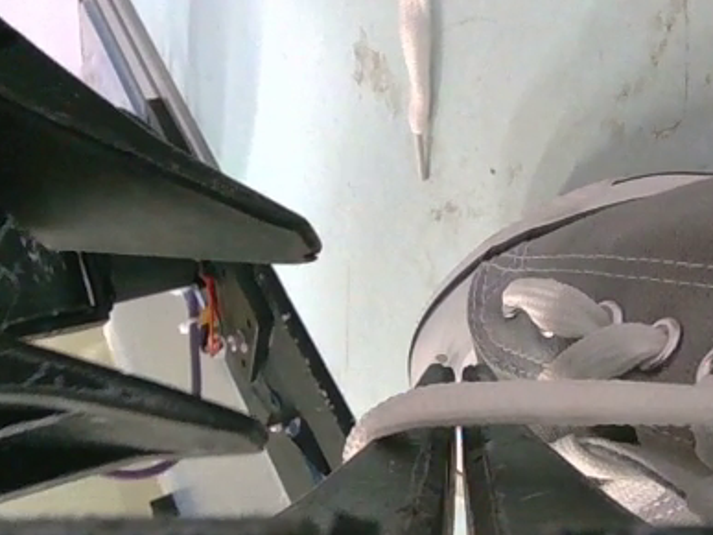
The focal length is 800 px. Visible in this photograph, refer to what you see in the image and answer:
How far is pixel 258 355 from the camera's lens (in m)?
0.476

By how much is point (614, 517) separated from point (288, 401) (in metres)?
0.400

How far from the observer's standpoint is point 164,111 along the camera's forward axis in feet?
1.769

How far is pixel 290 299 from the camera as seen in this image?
0.428 metres

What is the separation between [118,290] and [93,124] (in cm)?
32.7

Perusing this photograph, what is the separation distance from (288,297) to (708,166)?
29.5 cm

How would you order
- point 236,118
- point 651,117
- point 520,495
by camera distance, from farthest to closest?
point 236,118, point 651,117, point 520,495

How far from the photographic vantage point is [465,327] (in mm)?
188

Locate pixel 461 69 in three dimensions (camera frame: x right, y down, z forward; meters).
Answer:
(0.033, -0.061, 0.244)

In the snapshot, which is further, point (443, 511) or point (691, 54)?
point (691, 54)

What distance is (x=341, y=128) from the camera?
327 millimetres

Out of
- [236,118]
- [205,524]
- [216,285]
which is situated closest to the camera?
[205,524]

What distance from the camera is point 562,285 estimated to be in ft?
0.479

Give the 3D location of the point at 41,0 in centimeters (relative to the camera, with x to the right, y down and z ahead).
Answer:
(-26.3, -22.6, 71.1)

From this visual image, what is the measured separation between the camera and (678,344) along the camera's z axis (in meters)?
0.113

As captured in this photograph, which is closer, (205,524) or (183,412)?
(205,524)

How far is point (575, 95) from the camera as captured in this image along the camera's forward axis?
0.201 meters

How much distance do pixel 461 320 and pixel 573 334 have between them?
0.053m

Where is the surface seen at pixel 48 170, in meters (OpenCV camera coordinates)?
(-0.068, -0.022, 0.187)

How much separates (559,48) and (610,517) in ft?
0.514

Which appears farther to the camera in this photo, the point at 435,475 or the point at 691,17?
the point at 691,17

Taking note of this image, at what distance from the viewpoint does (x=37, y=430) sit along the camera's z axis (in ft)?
0.574

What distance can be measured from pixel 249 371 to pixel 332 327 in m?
0.122
